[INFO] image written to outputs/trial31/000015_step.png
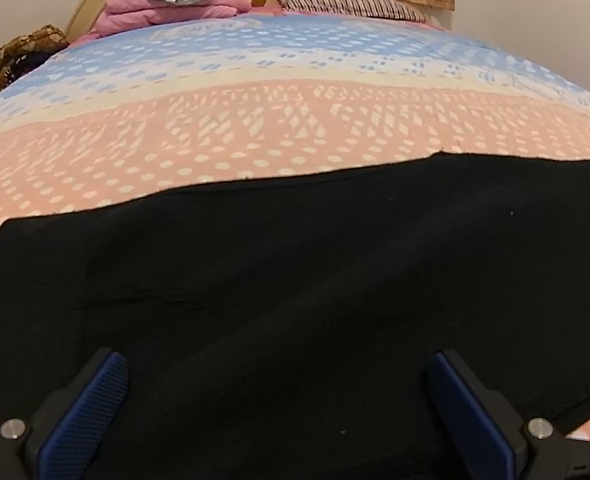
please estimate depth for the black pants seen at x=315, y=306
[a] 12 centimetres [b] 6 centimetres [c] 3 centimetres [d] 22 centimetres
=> a
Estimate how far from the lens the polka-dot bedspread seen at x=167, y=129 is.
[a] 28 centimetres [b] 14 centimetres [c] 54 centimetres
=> a
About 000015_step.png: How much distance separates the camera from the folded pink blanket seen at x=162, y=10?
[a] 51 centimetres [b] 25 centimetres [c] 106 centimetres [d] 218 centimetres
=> c
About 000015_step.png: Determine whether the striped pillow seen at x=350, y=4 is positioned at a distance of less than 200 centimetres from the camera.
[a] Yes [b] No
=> a
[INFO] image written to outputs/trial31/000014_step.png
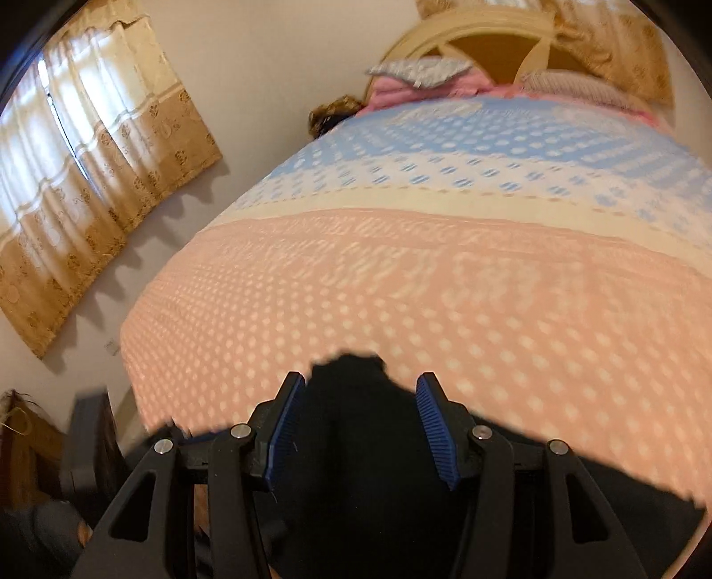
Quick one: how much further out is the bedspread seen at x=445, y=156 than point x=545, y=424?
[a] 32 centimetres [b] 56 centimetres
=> a
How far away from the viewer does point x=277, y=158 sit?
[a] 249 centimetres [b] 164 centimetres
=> b
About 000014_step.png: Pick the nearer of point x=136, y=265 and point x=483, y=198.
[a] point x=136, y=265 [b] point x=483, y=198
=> b
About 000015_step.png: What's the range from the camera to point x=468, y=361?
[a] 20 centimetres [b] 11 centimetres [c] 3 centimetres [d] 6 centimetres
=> b
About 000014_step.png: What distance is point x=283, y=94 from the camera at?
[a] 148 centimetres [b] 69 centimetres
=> a
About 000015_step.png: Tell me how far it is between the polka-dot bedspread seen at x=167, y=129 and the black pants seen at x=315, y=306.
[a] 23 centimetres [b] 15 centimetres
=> a
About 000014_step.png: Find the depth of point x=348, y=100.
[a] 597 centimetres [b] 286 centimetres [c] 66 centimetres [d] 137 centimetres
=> d
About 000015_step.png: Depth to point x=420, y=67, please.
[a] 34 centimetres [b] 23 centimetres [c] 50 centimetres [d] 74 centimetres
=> c
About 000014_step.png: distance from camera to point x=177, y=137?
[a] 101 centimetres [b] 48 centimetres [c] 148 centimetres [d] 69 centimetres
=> a
